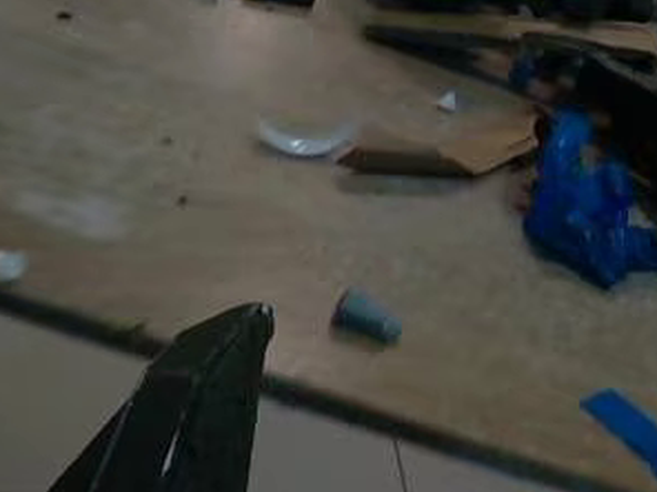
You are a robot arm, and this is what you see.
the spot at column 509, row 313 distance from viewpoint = 29.5 cm
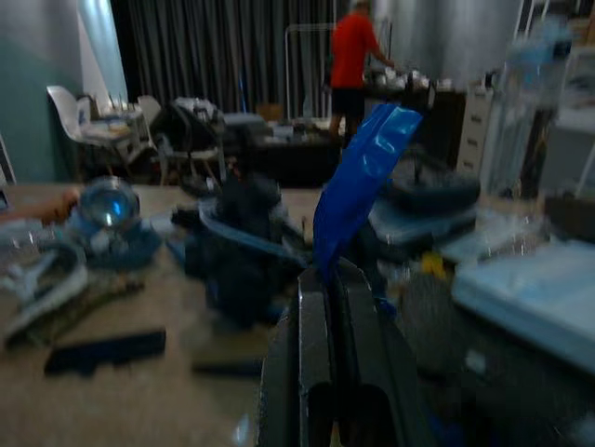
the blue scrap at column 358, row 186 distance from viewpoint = 8.3 cm
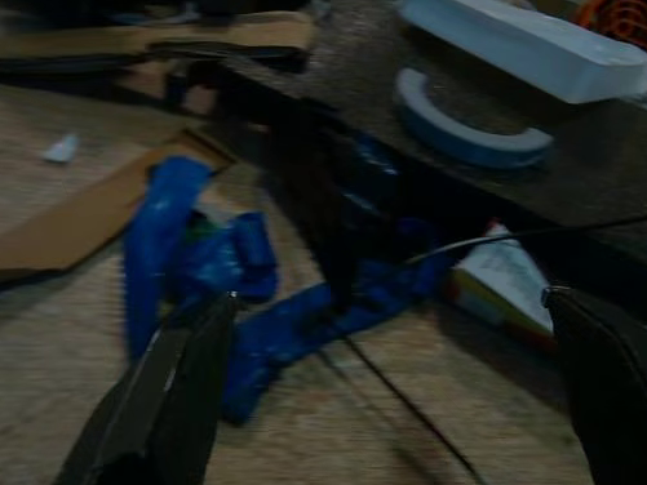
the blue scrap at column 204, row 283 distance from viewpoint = 15.0 cm
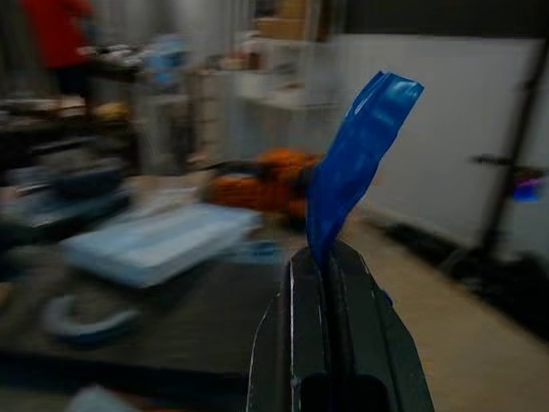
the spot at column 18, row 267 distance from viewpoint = 38.3 cm
